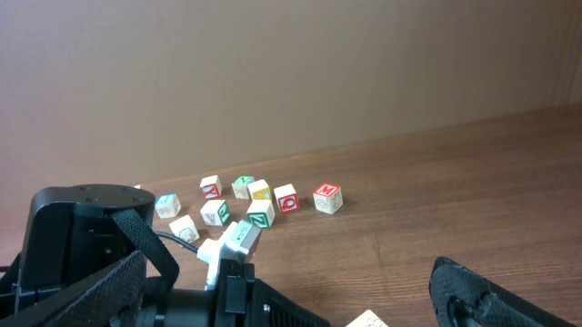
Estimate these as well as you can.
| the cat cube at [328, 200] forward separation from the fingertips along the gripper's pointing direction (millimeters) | 288 |
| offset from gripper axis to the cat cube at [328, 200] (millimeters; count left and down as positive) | [-56, 151] |
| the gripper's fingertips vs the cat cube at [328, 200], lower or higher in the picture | lower |
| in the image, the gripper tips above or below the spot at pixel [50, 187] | below |
